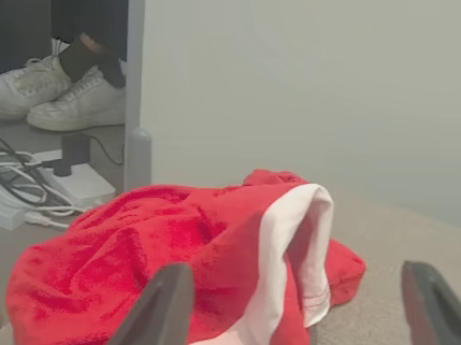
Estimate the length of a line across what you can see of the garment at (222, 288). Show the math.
Real span: about 19.6 cm
Endpoints: (11, 320), (364, 267)
Span in the image = sqrt((364 - 11)^2 + (320 - 267)^2) = 357 px
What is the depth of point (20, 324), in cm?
23.8
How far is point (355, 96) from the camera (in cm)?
71.2
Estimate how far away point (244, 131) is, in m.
0.790
